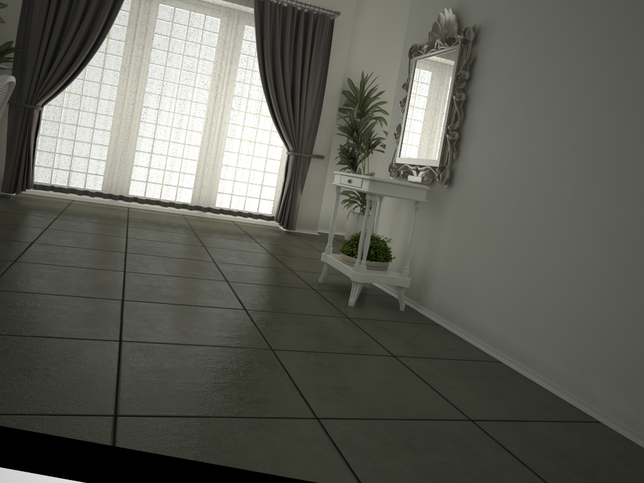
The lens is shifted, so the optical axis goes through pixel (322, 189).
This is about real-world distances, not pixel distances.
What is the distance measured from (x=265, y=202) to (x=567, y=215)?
4450 millimetres

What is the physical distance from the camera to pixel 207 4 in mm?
6203

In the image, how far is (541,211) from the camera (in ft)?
8.86

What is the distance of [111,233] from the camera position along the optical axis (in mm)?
4519

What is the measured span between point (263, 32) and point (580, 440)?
5258mm

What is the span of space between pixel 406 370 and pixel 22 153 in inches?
183

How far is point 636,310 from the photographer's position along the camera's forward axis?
213 cm

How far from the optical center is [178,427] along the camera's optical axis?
61.9 inches

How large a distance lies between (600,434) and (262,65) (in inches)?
201

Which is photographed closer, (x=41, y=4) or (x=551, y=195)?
(x=551, y=195)

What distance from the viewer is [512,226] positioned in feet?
9.44

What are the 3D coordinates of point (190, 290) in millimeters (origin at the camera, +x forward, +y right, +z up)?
(3112, -735, -571)

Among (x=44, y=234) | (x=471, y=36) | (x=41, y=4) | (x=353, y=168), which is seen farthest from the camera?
(x=353, y=168)

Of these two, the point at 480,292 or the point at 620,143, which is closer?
the point at 620,143

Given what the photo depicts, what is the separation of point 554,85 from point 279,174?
4176mm

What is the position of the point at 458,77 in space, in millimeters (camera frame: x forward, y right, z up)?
(3427, 844, 687)

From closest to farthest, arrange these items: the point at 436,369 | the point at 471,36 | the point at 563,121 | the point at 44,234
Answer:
the point at 436,369
the point at 563,121
the point at 471,36
the point at 44,234

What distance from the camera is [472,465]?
1.65 m

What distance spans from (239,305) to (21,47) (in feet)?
13.6

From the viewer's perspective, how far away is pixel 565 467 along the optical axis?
173 cm

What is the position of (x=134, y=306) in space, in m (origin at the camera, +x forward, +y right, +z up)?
(2.64, -0.89, -0.56)

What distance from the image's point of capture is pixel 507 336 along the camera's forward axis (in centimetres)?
279
